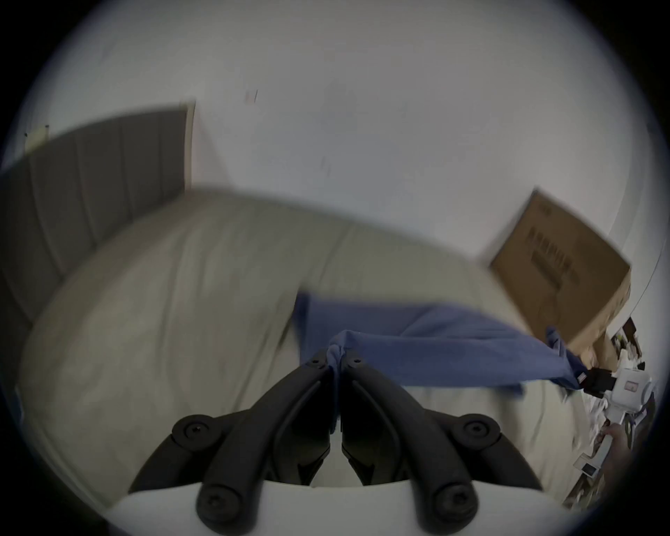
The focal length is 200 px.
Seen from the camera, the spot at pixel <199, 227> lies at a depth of 0.434 m.
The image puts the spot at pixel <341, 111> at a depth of 0.524 m.
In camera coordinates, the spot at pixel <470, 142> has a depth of 0.526 m.
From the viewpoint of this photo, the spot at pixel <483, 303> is 0.522 m away.
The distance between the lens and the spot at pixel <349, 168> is 0.653 m.
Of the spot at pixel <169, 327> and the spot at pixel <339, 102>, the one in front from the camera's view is the spot at pixel <169, 327>.
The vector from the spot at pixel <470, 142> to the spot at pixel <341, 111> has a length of 0.484 m.
